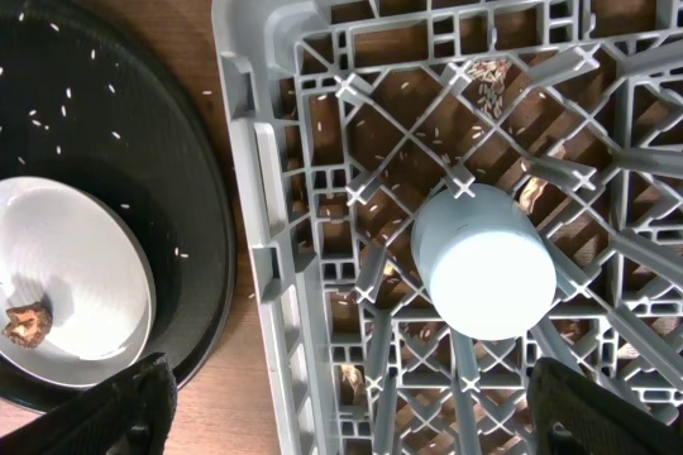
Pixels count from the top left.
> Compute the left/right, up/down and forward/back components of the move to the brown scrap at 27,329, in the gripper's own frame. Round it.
28 cm left, 16 cm down and 21 cm forward
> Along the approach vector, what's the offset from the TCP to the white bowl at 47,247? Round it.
24 cm
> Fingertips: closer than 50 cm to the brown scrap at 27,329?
yes
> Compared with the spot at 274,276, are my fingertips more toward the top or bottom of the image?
bottom
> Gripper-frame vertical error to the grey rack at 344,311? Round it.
12 cm down
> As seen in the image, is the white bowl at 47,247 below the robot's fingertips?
no
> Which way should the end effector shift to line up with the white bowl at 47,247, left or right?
left
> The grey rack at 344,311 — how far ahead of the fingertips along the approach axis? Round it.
19 cm
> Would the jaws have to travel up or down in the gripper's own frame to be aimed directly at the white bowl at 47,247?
down
